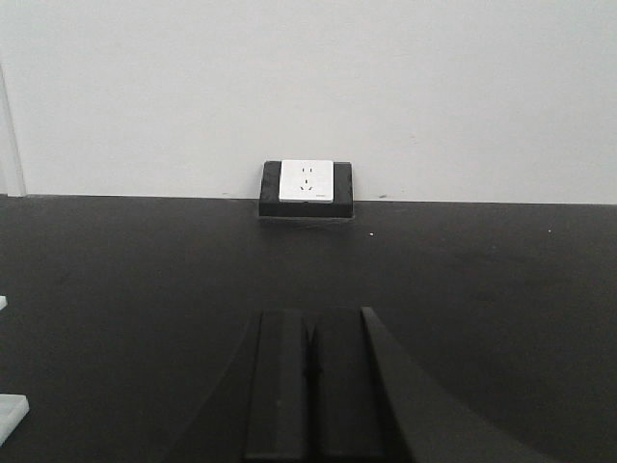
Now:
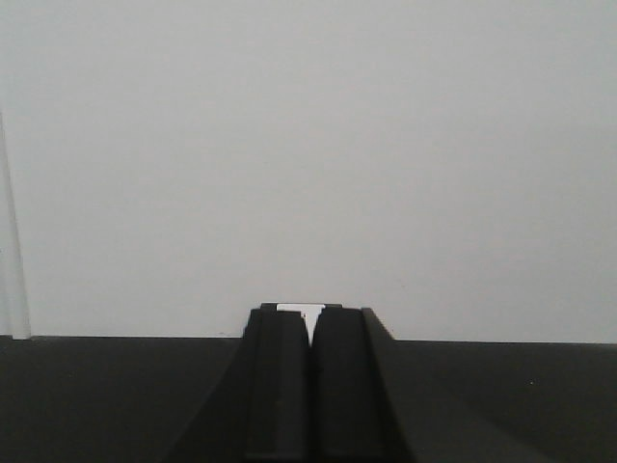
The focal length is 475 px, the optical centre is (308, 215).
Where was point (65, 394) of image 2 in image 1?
[61, 236]
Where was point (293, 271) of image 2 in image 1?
[300, 127]
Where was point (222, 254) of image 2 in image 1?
[223, 107]
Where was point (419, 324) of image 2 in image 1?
[433, 186]
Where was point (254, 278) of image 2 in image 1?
[258, 134]
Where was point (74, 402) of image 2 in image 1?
[71, 241]
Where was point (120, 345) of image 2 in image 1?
[119, 202]
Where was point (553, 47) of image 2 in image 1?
out of view
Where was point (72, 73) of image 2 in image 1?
out of view
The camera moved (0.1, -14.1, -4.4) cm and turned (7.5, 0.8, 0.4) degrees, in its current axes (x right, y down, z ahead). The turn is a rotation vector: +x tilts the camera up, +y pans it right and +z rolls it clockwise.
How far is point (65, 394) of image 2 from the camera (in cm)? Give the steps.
Same point in image 1: (61, 236)
Lens distortion: small
With the camera's turn undone = (61, 236) rotated by (-7.5, -0.8, -0.4) degrees = (49, 301)
Shift in y = 301 - 394 = -93 px
Pixels from centre = 301 - 215 = 86 px
Depth = (focal length * move down - pixels from centre * move ahead) / shift = (475 * (-14.1) - 86 * (-4.4)) / (-93) = (-6697.5 - (-378.4)) / (-93) = -6319.1 / (-93) = 67.9 cm
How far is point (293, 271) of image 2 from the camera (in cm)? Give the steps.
Same point in image 1: (300, 127)
Lens distortion: small
With the camera's turn undone = (300, 127) rotated by (-7.5, -0.8, -0.4) degrees = (293, 190)
Shift in y = 190 - 271 = -81 px
Pixels from centre = 190 - 215 = -25 px
Depth = (focal length * move down - pixels from centre * move ahead) / shift = (475 * (-14.1) - (-25) * (-4.4)) / (-81) = (-6697.5 - 110) / (-81) = -6807.5 / (-81) = 84.0 cm
